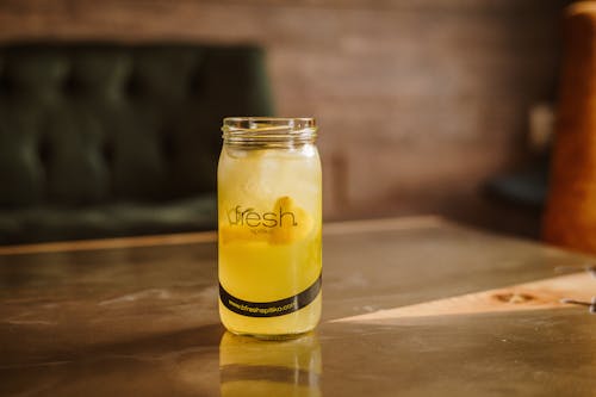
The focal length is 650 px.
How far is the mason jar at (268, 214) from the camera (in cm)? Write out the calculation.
Opposite edges: (269, 117), (268, 336)
Real size ≈ 20.6 cm
Size in pixels = sqrt((269 - 268)^2 + (336 - 117)^2) = 219 px
Depth = focal length * real size / size in pixels = 650 * 20.6 / 219 = 61.1 cm
